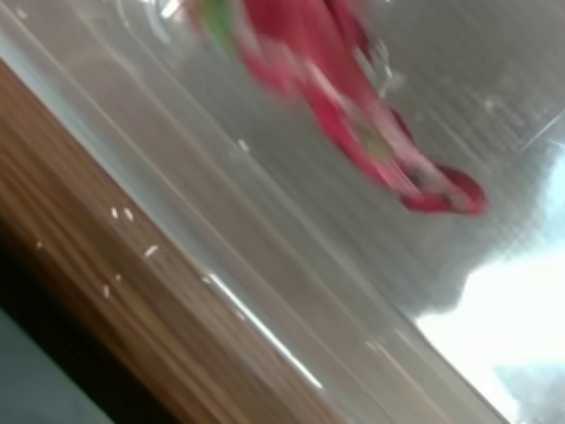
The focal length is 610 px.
Is the point at 188,353 nearer the camera than the point at 513,4, or is it the reverse? Format: JSON Answer: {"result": "point at 513,4"}
What is the depth value of the point at 351,207 in mm? Format: JSON Answer: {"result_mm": 245}
Can you tell if the point at 273,302 is more than 500 millimetres away from the camera? Format: JSON Answer: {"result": false}
Find the depth of the point at 366,295. (Unit: mm) Format: JSON Answer: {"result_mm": 247}
What's the distance to the point at 445,408 from the camera position in mm? Format: JSON Answer: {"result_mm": 244}
